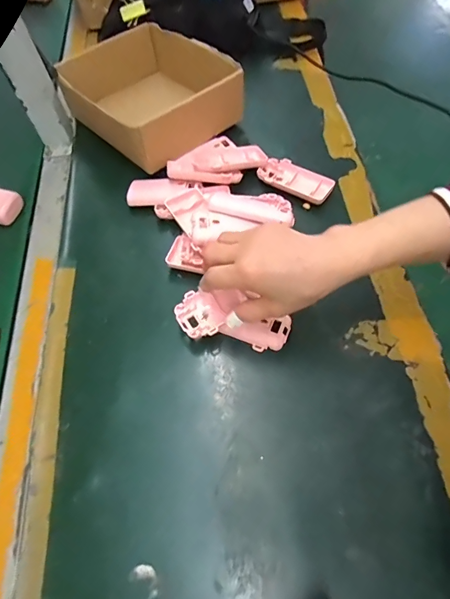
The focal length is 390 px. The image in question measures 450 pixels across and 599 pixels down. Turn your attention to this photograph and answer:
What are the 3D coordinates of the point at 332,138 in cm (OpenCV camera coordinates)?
(15.3, -22.9, 55.3)

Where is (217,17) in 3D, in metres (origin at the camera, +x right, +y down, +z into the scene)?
(-0.012, -0.452, 0.622)

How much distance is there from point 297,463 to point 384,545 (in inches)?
3.42

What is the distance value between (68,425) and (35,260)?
20.7cm

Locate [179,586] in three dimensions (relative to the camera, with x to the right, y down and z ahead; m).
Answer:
(-0.035, 0.223, 0.302)

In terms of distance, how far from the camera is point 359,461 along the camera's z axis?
0.338 m

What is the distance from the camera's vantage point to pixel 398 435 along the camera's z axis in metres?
0.349

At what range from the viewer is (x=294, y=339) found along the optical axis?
39.6cm

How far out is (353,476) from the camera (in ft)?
1.089

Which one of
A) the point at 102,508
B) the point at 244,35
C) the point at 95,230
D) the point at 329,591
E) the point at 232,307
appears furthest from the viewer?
the point at 244,35

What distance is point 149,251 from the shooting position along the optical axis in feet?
1.533

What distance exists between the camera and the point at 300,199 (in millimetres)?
488

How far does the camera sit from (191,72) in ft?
1.941

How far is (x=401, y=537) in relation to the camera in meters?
0.309

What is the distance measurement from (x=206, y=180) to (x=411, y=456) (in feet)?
1.226

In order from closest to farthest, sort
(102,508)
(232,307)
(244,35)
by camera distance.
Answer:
(102,508), (232,307), (244,35)

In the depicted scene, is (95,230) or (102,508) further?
(95,230)

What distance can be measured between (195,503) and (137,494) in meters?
0.050

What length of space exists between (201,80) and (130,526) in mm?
583

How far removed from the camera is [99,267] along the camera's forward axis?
17.90 inches

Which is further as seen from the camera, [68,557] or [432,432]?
[432,432]

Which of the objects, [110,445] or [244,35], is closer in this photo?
[110,445]
